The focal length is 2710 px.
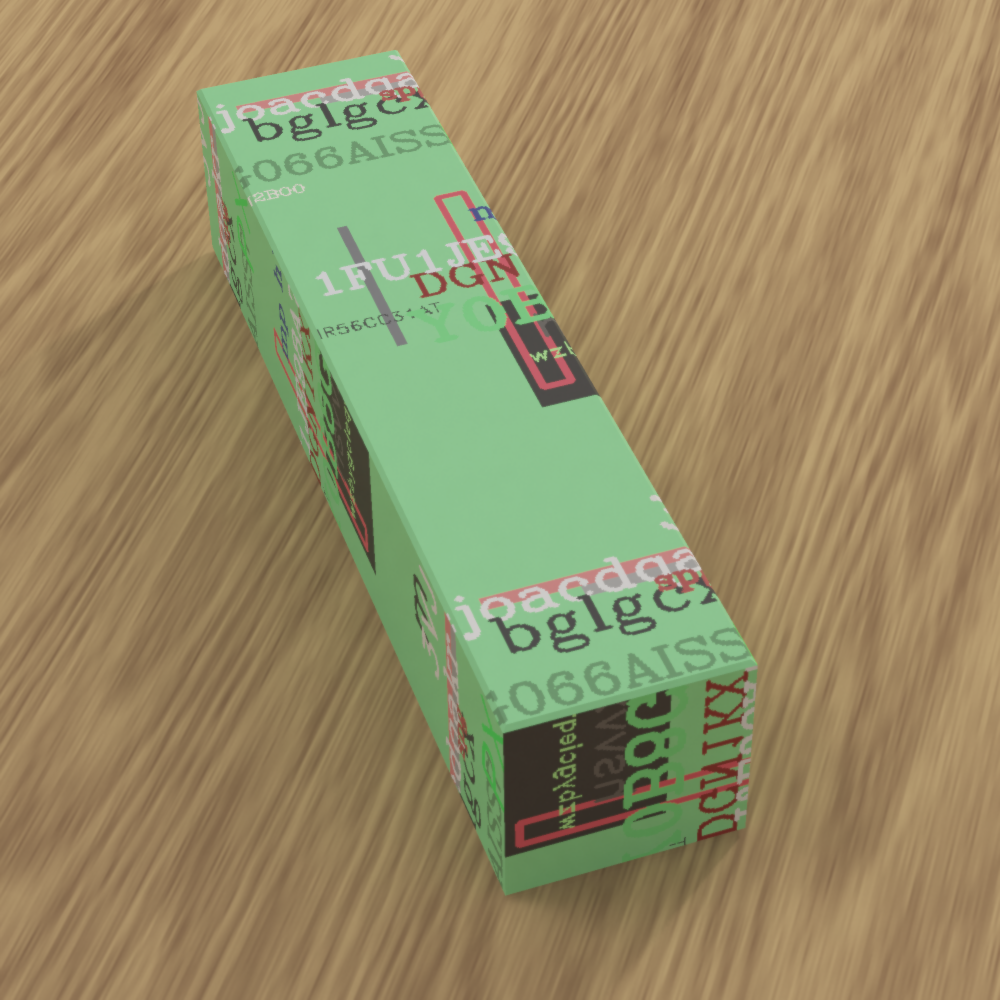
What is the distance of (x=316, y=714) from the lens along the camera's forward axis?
0.459 metres

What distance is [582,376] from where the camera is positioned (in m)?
0.463

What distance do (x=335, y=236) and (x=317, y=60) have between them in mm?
124

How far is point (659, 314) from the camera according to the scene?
538 mm

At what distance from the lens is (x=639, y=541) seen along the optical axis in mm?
433

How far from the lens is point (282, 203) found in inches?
19.70

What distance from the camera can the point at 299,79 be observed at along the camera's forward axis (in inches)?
20.87

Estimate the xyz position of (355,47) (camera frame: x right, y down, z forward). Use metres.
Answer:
(-0.032, -0.102, 0.610)

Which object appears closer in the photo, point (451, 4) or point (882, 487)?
point (882, 487)

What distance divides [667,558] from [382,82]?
143mm

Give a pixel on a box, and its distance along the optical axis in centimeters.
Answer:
[477, 479], 44.4 centimeters

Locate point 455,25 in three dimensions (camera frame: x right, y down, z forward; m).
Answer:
(-0.010, -0.108, 0.616)

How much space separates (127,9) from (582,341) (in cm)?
15.8

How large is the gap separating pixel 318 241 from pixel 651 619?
0.369 feet

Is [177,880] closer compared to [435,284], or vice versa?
[177,880]

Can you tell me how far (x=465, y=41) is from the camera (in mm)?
611

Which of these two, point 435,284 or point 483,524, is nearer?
point 483,524

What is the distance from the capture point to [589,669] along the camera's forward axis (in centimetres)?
41.2
